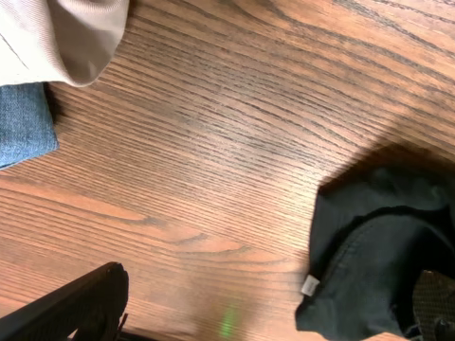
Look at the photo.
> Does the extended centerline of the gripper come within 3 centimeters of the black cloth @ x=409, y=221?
no
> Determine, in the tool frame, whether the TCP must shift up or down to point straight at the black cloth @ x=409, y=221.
down
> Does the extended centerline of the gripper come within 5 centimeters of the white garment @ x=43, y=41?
no
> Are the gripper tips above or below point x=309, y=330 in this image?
above
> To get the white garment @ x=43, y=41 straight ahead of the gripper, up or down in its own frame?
up
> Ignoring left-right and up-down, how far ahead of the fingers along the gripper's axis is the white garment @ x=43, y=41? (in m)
0.033 meters
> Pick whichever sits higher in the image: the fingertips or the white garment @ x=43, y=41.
the white garment @ x=43, y=41
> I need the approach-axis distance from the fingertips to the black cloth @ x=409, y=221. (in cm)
6.7 centimeters
